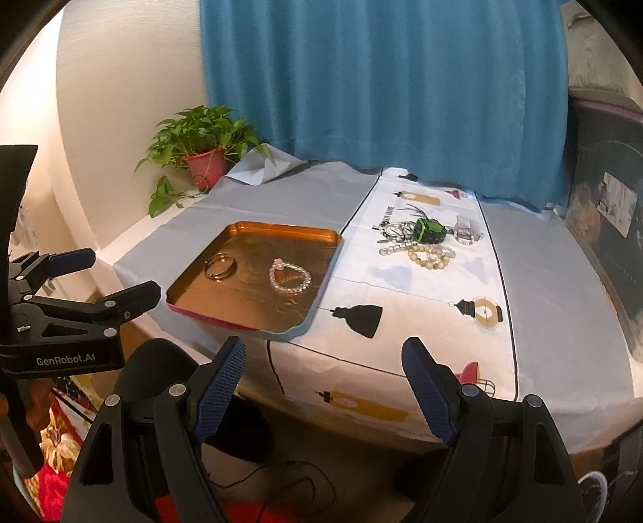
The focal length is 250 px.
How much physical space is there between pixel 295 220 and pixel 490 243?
0.43 metres

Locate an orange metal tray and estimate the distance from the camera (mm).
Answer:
(322, 237), 470 mm

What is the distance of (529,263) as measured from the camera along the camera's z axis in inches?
14.96

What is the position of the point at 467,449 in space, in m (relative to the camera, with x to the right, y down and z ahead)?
(0.040, 0.049, 0.046)

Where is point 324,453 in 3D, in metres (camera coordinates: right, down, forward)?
(0.004, 0.521, 0.573)

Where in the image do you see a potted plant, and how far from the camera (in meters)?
(205, 157), 0.649 meters

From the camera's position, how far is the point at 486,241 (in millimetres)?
446

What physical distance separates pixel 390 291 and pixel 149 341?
15.31 inches

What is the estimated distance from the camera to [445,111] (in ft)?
1.68

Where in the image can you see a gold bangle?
[220,266]

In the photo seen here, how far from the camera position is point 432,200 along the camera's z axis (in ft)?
1.97

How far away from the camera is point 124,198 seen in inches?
22.68

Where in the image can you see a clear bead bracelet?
[290, 278]

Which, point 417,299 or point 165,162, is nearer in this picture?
point 417,299

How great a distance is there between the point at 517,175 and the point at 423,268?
0.50 metres

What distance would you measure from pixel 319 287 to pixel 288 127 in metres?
0.67

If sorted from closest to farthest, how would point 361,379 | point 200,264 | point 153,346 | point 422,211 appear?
point 361,379, point 153,346, point 200,264, point 422,211

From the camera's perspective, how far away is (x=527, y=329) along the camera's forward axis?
0.27 metres

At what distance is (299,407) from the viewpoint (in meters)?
0.57

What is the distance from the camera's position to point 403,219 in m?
0.52

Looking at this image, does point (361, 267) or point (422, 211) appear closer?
point (361, 267)
